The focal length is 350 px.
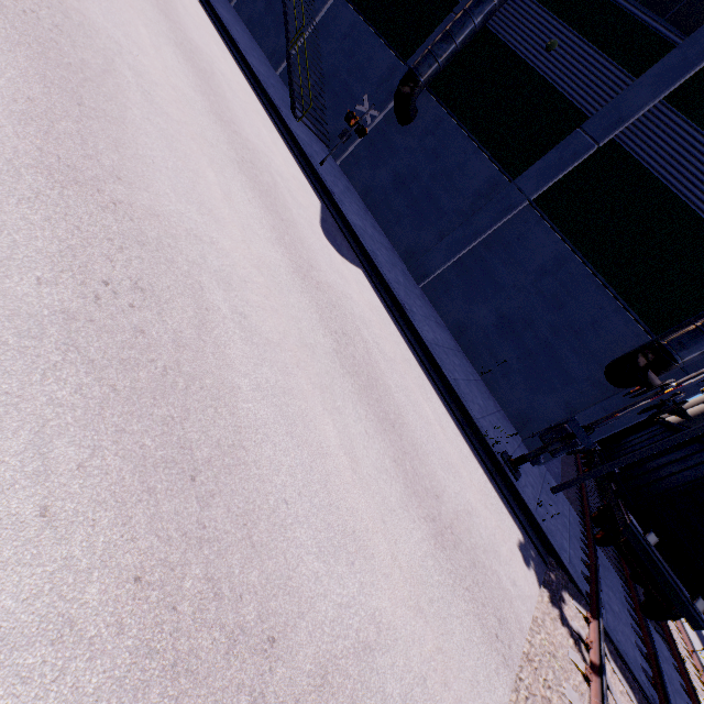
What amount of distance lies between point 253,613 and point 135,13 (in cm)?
1218

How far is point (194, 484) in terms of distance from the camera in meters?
2.75

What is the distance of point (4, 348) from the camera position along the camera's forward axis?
2312mm

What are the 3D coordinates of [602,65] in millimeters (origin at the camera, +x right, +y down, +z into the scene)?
(8515, -9750, 11977)

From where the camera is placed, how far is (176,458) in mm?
2764

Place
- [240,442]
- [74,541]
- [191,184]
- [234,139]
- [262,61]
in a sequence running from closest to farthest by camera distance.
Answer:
[74,541]
[240,442]
[191,184]
[234,139]
[262,61]

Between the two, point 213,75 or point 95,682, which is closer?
point 95,682

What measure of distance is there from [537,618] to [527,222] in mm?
11993

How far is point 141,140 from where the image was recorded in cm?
514

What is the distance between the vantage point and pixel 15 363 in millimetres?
2309

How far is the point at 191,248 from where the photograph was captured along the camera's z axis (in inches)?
179

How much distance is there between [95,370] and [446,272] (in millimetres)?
13390

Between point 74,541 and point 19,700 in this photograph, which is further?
point 74,541

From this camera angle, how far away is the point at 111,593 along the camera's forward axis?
6.59 ft

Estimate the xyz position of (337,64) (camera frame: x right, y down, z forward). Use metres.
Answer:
(-0.76, -14.77, 18.08)

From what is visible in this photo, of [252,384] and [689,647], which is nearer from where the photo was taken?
[252,384]

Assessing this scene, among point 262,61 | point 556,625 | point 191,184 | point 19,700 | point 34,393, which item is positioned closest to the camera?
point 19,700

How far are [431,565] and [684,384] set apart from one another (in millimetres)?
6544

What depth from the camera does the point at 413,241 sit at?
49.7ft

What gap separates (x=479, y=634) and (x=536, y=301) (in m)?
10.9

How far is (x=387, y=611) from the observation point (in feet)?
11.5

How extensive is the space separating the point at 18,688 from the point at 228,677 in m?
1.08

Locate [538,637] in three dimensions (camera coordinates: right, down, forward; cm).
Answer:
(285, 436, 537)
